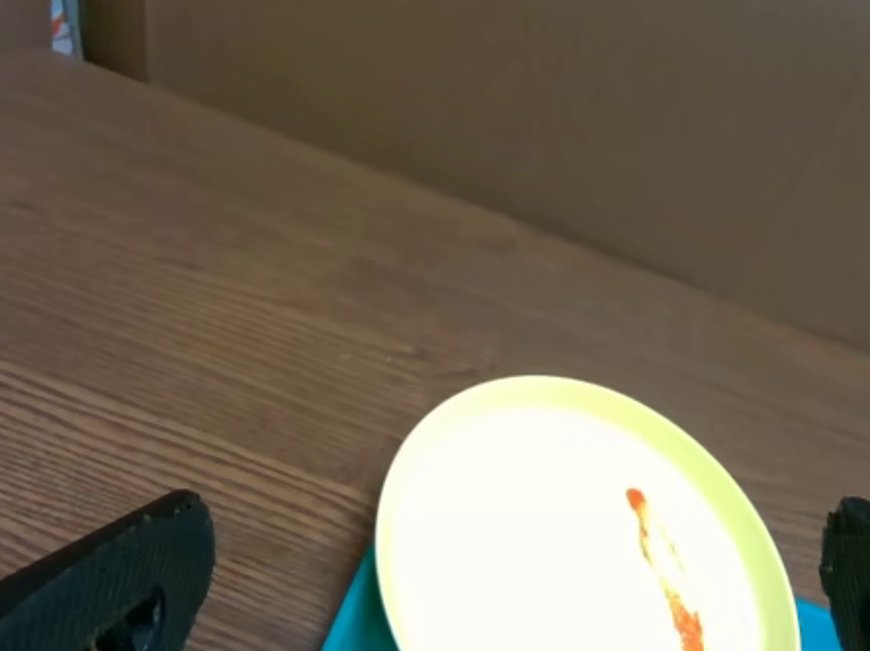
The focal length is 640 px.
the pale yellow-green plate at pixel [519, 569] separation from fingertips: 198 mm
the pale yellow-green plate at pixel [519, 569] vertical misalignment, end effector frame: 154 mm down
